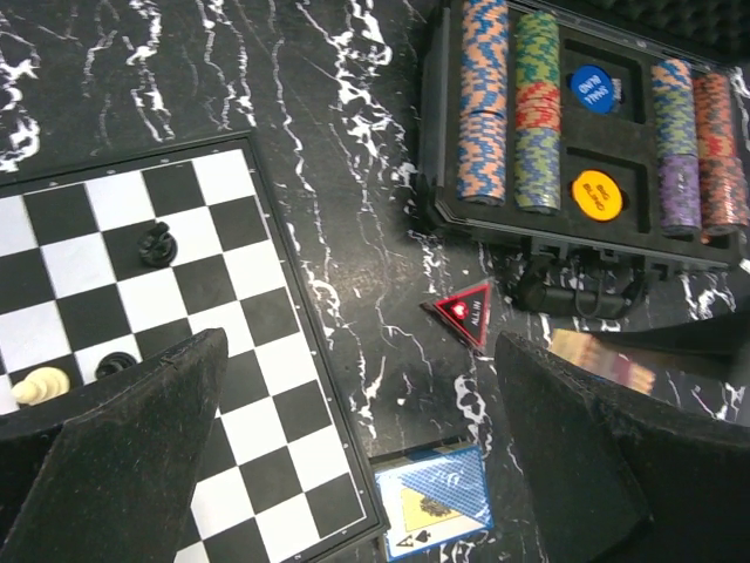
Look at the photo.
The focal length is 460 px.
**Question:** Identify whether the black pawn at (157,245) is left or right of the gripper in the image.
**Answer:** left

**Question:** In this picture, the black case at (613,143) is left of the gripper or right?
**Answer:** right

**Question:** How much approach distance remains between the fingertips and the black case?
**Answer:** 28.0 cm

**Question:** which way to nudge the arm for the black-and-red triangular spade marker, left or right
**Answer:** right

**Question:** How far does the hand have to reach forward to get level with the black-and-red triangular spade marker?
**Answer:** 15.4 cm

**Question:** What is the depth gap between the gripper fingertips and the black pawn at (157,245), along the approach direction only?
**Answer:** 12.0 cm

